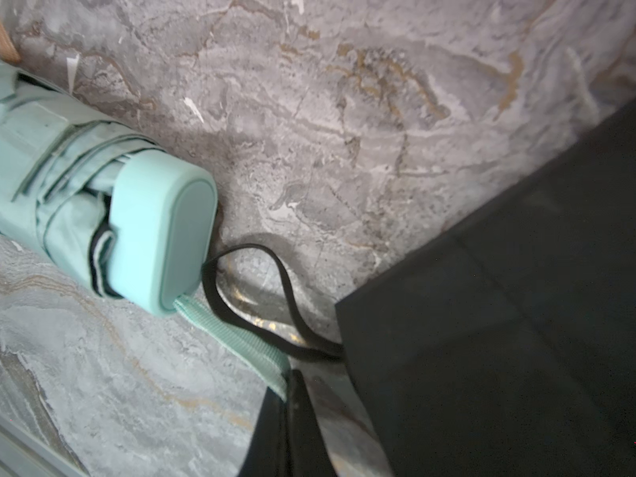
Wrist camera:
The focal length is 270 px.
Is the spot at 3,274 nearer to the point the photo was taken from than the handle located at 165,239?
no
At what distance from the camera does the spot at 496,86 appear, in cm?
8cm
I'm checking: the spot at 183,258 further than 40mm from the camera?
yes
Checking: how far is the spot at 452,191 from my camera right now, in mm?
89mm
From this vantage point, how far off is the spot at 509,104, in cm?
8cm
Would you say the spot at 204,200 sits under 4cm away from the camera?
no
